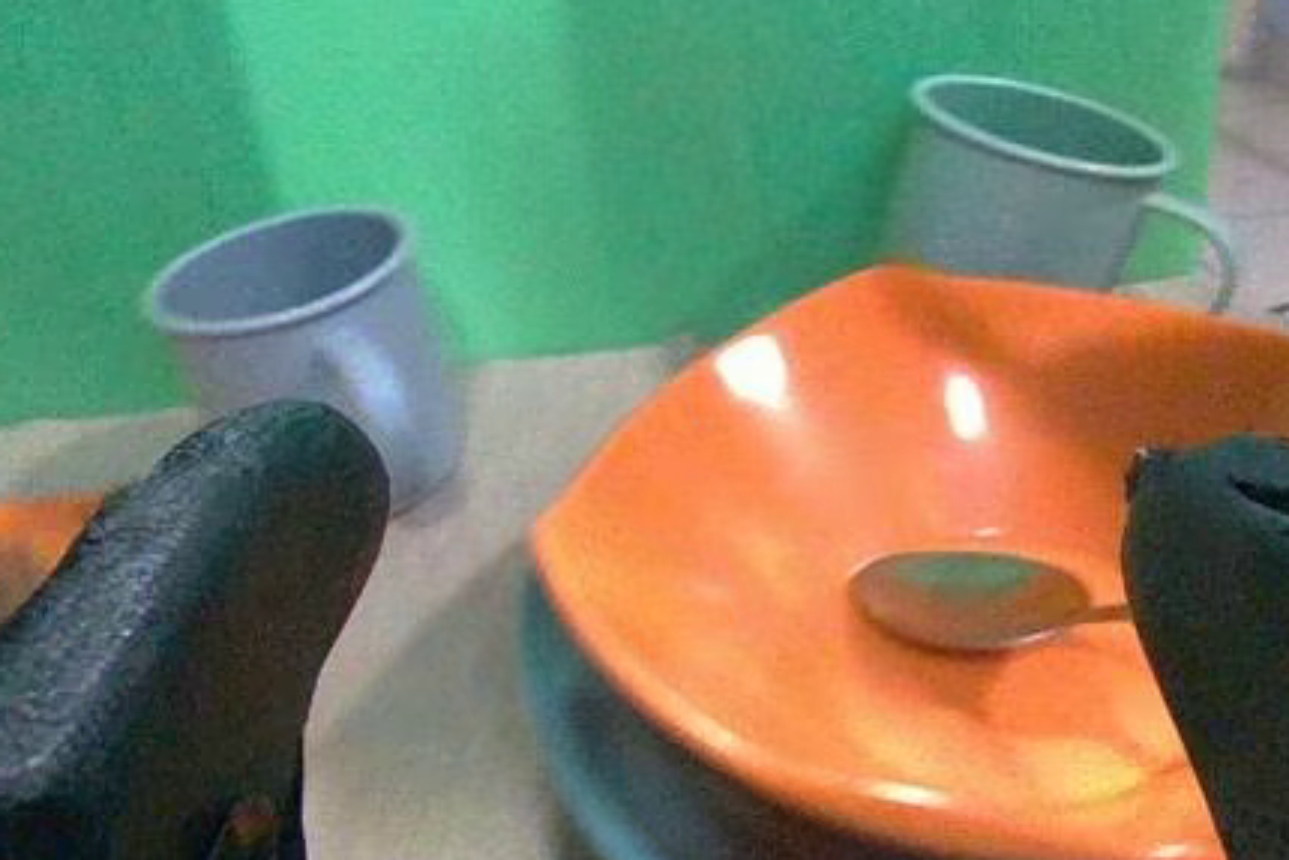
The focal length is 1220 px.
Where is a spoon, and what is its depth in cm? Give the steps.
Location: (942, 600)
Edges: (852, 600), (1089, 600)
Size in the image = 1089 - 852 = 237 px
Actual size ≈ 5.7 cm
Distance = focal length · actual size / size in the image = 1220 · 5.7 / 237 = 29.3 cm
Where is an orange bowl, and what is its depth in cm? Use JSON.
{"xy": [909, 406], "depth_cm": 33.5}
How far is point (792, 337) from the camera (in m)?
0.332
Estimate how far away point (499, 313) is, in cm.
44.8
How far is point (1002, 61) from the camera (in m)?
0.408
